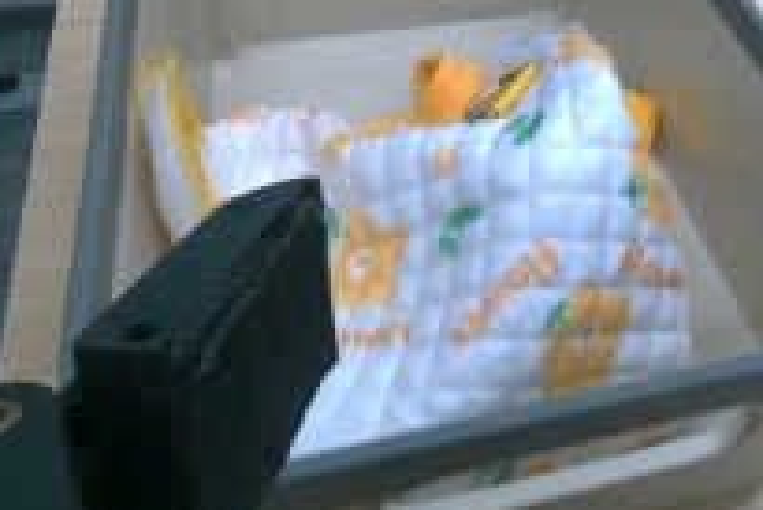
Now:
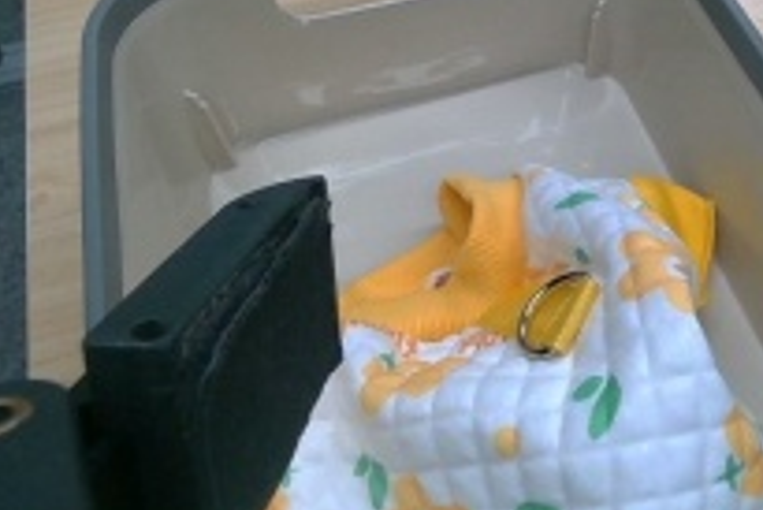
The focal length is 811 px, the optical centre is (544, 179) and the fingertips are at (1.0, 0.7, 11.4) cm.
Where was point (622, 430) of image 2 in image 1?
[541, 139]
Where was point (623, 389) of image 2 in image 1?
[547, 115]
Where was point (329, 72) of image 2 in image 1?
out of view
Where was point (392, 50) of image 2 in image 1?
out of view
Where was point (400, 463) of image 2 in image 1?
[352, 200]
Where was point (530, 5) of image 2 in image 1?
out of view
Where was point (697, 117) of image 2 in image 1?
[646, 28]
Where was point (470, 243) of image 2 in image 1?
[434, 84]
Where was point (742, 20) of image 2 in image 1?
out of view
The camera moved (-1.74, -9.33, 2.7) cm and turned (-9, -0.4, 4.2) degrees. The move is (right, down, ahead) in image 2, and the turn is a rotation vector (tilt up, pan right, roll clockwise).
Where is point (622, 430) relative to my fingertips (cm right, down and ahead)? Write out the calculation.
In image 1: (541, 139)
Lens distortion: small
Without the rotation = (541, 139) rotated by (9, 0.4, -4.2) degrees = (539, 9)
Parallax in y = 9 − 430 = -421 px
Pixels from centre = 9 − 179 = -170 px
Depth = (focal length × move down − pixels from centre × move ahead) ÷ parallax = (811 × (-9.33) − (-170) × 2.7) ÷ (-421) = (-7566.63 − (-459)) ÷ (-421) = -7107.63 ÷ (-421) = 16.9 cm
Right of the camera = (x − centre x) × depth ÷ focal length = (622 − 544) × 16.9 ÷ 811 = 1.6 cm
Down from the camera = (y − centre y) × depth ÷ focal length = (430 − 179) × 16.9 ÷ 811 = 5.2 cm
Offset = (right, down, depth) − fingertips = (1.6, 5.2, 16.9) − (1.0, 0.7, 11.4) = (0.6, 4.5, 5.5) cm
Would closing now pinch that exact spot? no
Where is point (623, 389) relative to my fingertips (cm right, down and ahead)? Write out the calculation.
In image 1: (547, 115)
Lens distortion: small
Without the rotation = (547, 115) rotated by (9, 0.4, -4.2) degrees = (543, -16)
Parallax in y = -16 − 389 = -405 px
Pixels from centre = -16 − 179 = -195 px
Depth = (focal length × move down − pixels from centre × move ahead) ÷ parallax = (811 × (-9.33) − (-195) × 2.7) ÷ (-405) = (-7566.63 − (-526.5)) ÷ (-405) = -7040.13 ÷ (-405) = 17.4 cm
Right of the camera = (x − centre x) × depth ÷ focal length = (623 − 544) × 17.4 ÷ 811 = 1.7 cm
Down from the camera = (y − centre y) × depth ÷ focal length = (389 − 179) × 17.4 ÷ 811 = 4.5 cm
Offset = (right, down, depth) − fingertips = (1.7, 4.5, 17.4) − (1.0, 0.7, 11.4) = (0.7, 3.8, 6.0) cm
Would closing now pinch that exact spot? no
